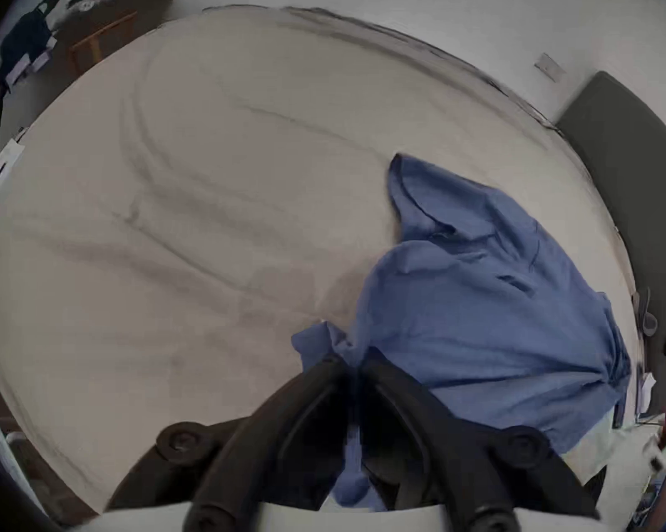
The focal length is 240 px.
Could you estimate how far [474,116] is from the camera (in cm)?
39.0

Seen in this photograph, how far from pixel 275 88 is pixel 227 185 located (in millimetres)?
206

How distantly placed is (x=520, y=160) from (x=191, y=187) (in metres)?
0.580

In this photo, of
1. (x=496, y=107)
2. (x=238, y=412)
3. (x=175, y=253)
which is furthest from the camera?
(x=496, y=107)

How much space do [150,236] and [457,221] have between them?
29.8 cm

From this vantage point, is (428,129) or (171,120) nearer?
(171,120)

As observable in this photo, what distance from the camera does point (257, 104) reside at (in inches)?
10.38

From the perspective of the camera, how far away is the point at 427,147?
0.956 ft

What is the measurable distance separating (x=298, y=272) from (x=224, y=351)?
84 mm

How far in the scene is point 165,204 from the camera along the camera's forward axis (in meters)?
0.188

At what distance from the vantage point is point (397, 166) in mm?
249

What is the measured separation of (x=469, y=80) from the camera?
536 mm

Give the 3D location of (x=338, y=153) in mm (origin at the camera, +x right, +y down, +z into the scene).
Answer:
(5, -127, 249)

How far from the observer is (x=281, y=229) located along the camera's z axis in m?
0.201

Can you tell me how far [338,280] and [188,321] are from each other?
124mm

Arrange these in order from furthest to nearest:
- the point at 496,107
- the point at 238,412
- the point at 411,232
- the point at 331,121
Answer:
the point at 496,107 > the point at 331,121 > the point at 411,232 > the point at 238,412

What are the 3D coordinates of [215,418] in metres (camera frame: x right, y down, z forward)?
(-0.088, 0.113, 0.139)

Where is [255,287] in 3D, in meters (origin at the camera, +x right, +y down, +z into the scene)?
(-0.060, 0.017, 0.179)

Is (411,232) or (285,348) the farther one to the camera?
(411,232)

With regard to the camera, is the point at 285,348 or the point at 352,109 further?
the point at 352,109

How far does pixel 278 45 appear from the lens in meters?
0.373

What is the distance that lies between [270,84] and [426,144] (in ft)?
0.855

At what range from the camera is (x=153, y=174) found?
19.7 centimetres
